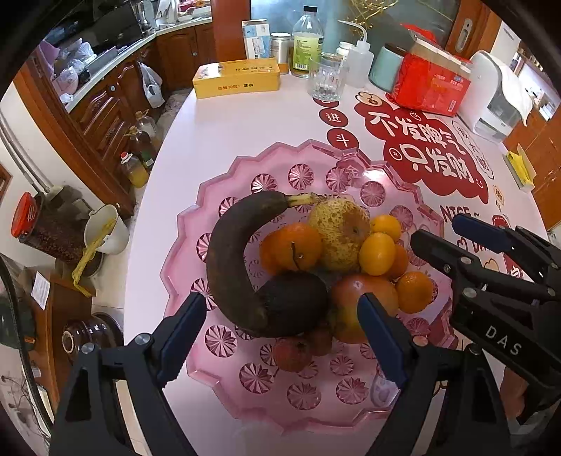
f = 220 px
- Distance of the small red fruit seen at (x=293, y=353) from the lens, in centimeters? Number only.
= 14.8
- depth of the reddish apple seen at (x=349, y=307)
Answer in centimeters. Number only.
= 15.5
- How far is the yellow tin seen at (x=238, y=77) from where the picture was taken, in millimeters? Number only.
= 345
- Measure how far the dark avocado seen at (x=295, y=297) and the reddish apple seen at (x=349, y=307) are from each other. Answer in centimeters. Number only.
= 4.4
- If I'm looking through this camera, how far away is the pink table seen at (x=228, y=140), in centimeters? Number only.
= 31.3
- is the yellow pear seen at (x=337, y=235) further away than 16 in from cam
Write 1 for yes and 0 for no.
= 0
